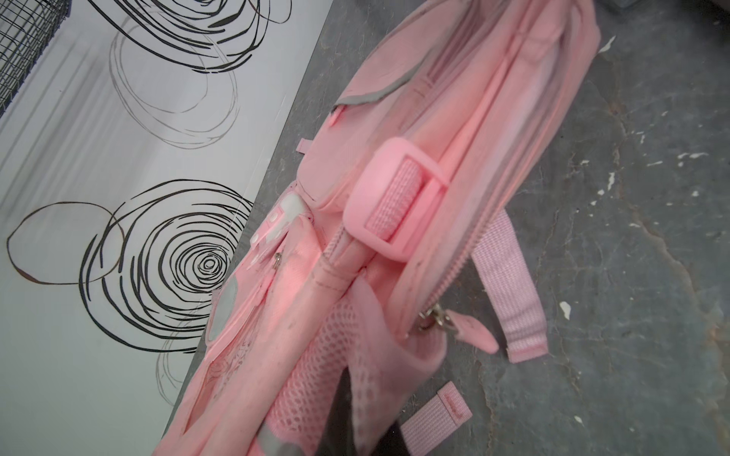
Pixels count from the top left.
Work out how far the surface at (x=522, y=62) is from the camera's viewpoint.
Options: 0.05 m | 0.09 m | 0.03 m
0.09 m

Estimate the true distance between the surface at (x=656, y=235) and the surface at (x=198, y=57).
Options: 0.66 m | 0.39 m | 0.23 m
0.66 m

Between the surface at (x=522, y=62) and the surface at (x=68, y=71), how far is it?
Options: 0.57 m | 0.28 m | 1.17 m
0.57 m

